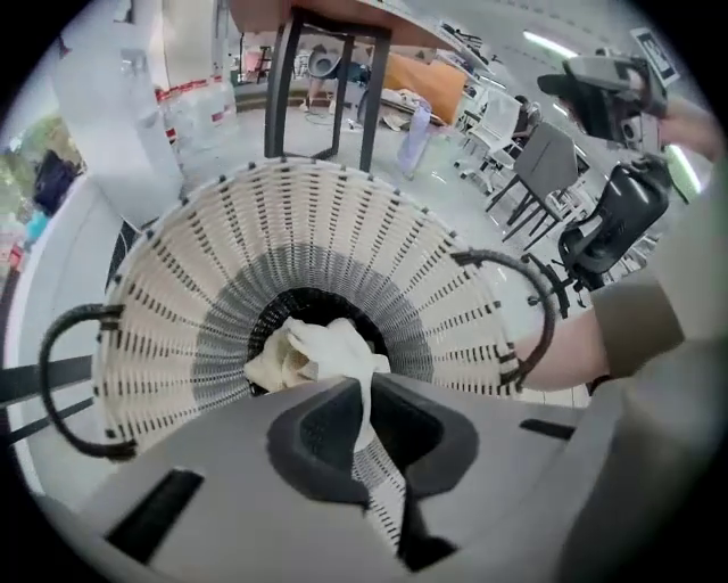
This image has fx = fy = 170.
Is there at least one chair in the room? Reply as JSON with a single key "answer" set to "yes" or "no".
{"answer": "yes"}

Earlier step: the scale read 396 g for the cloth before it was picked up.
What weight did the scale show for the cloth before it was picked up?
396 g

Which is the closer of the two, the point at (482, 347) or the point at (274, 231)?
The point at (482, 347)

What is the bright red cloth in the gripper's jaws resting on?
The cloth isn't bright red; it is white or cream, and it hangs down into the woven basket.

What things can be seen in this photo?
A woven basket with dark handles, a pale cloth, black gripper jaws, a table, several chairs, clear plastic bottles and a person's arm are in view.

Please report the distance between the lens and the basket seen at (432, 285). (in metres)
0.230 m

